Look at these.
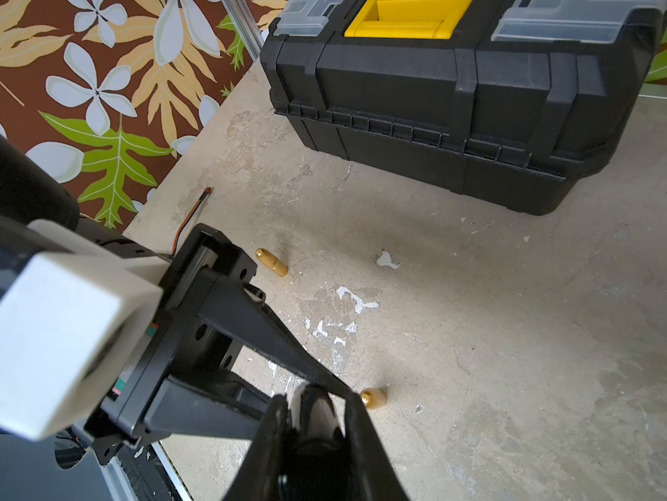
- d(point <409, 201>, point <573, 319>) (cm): 22.1
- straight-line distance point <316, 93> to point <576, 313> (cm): 37.6
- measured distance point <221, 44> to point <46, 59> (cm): 36.9
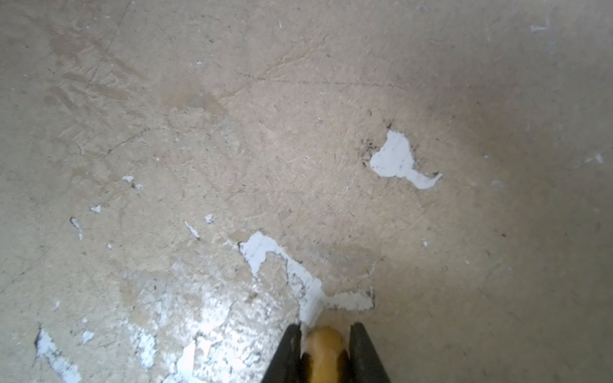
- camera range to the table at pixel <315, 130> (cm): 11.7
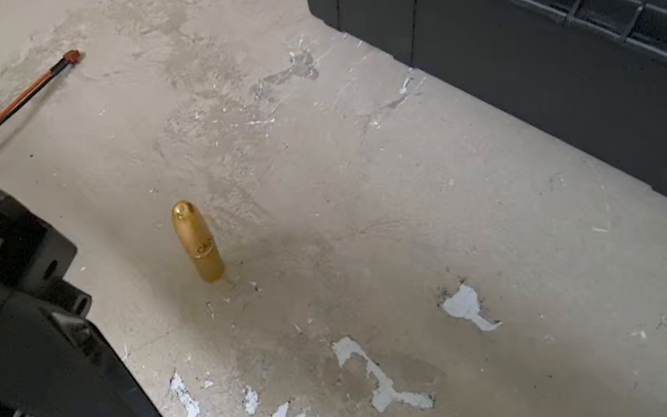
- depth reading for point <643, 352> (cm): 33.2
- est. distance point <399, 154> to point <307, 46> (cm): 13.0
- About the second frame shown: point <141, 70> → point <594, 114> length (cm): 21.7
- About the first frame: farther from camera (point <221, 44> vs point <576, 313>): point <221, 44>
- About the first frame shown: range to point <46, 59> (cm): 44.6
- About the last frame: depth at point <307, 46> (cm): 47.6
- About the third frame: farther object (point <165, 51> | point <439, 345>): point <165, 51>
